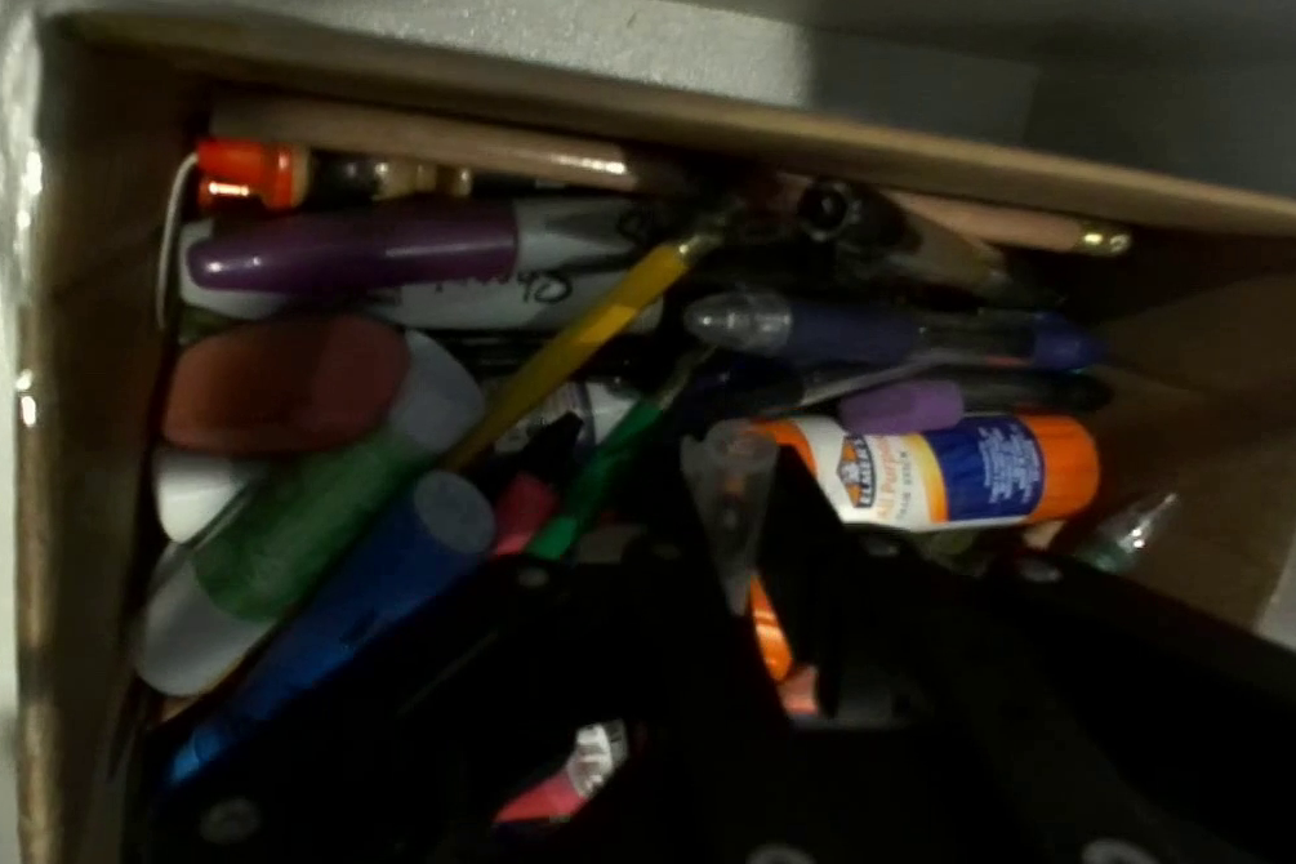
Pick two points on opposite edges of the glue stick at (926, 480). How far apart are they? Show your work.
Physical size ~ 2.1 cm
Edge pixels: (926, 433), (927, 532)
Size in pixels = sqrt((927 - 926)**2 + (532 - 433)**2) = 99 px
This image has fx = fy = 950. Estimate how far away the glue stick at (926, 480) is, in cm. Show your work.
Depth = focal length * physical size / size in pixels = 950 * 2.1 / 99 = 20.2 cm
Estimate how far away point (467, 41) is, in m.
0.211
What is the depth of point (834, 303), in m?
0.176
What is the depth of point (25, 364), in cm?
10.1
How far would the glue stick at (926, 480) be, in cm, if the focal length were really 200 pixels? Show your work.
Depth = focal length * physical size / size in pixels = 200 * 2.1 / 99 = 4.2 cm
